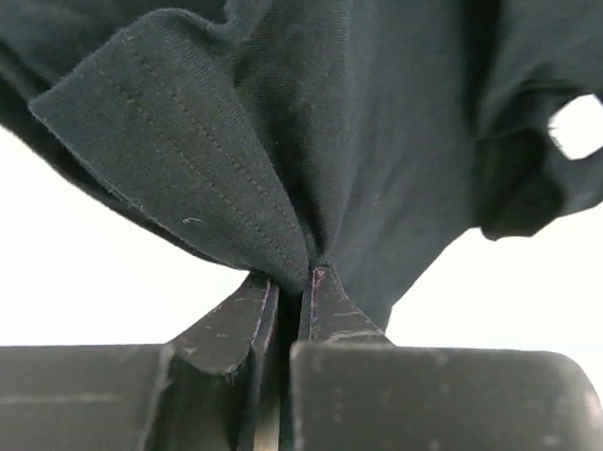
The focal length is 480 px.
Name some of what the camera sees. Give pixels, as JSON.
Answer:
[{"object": "t-shirt", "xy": [361, 98]}]

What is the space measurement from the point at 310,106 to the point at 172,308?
174 millimetres

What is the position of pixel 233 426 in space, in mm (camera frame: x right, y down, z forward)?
(-8, 24, 57)

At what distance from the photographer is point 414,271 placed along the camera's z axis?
339mm

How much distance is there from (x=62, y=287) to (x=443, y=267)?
24.8cm

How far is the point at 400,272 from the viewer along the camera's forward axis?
333 millimetres

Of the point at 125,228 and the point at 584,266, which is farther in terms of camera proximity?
the point at 584,266

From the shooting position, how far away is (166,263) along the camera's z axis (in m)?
0.265

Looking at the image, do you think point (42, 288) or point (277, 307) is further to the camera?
point (42, 288)

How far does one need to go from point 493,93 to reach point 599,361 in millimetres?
342

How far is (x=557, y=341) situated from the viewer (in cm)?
43.4

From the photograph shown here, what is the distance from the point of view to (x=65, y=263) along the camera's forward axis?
244 millimetres

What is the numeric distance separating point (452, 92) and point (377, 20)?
6.8cm

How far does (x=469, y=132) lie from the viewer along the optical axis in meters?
0.306

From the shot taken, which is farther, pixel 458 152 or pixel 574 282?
pixel 574 282

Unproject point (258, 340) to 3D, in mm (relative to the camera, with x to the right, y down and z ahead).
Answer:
(-7, 19, 82)

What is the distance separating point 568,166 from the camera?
0.309m

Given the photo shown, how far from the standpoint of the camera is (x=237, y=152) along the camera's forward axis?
0.391 ft
